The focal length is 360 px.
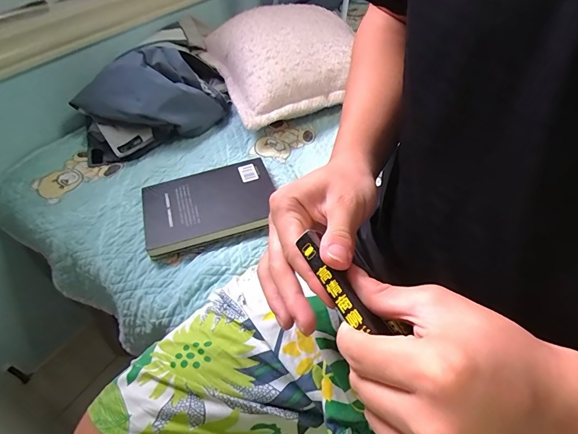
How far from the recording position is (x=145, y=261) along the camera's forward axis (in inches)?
21.22

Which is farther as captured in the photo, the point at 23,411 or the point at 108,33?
the point at 23,411

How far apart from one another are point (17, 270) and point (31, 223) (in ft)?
0.962

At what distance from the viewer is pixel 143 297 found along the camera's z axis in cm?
50.8

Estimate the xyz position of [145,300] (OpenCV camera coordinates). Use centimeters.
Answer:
(-20.1, 11.7, 50.5)

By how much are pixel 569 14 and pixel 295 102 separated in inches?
22.99

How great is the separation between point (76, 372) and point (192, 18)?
100.4cm

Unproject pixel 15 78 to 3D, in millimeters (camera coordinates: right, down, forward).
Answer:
(-545, -276, 718)

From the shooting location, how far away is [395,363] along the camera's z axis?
15.7 centimetres

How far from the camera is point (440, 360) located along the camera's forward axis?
0.145 m

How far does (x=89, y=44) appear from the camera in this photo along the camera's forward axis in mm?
789

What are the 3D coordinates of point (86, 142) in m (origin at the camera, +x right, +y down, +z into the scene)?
(-0.425, -0.157, 0.755)

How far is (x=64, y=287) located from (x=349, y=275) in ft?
1.989

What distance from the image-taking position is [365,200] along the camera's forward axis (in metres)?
0.254

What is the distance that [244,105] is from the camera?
2.329 ft

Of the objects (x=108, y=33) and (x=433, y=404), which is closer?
(x=433, y=404)

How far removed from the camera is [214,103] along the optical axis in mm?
777

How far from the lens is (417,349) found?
0.506 ft

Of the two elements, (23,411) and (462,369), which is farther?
(23,411)

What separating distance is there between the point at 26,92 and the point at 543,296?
975mm

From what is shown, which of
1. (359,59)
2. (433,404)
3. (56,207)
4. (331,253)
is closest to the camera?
(433,404)

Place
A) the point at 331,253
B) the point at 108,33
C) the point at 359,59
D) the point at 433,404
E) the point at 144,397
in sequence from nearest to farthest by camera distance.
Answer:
the point at 433,404
the point at 331,253
the point at 144,397
the point at 359,59
the point at 108,33

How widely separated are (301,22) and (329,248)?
755 millimetres
